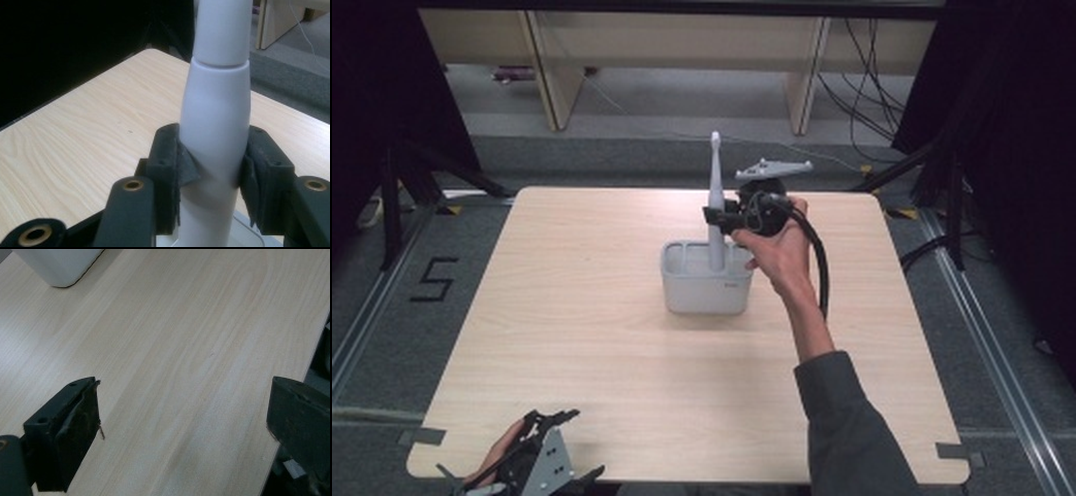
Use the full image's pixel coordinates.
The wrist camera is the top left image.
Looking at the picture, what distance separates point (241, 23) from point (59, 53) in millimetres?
799

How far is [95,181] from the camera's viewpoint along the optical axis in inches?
14.06

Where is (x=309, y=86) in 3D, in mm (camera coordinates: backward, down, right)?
(-1471, -224, 878)

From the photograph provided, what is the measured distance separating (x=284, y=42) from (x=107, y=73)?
1697 mm

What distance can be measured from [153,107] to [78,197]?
0.187 meters

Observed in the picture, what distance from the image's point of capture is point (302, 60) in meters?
1.644

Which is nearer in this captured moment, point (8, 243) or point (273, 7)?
point (8, 243)

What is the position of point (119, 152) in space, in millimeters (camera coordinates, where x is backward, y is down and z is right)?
(-387, 43, -67)

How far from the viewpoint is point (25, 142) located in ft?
1.405

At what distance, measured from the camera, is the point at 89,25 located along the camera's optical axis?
32.31 inches

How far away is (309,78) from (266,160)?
171.4 cm

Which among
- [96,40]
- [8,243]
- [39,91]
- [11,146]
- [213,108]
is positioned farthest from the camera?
[96,40]

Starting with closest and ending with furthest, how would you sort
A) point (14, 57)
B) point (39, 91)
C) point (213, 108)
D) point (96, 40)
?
1. point (213, 108)
2. point (14, 57)
3. point (39, 91)
4. point (96, 40)

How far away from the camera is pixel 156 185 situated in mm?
73

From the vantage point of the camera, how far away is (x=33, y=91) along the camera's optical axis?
2.451 feet

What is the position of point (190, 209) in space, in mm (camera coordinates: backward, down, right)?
(-102, 35, 11)

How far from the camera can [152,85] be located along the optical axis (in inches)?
19.23

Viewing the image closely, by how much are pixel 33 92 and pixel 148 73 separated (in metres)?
0.414

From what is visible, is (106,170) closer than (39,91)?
Yes

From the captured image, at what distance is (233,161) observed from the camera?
0.087 meters

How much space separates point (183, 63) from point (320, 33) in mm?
1831

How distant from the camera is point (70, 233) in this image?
6.5cm
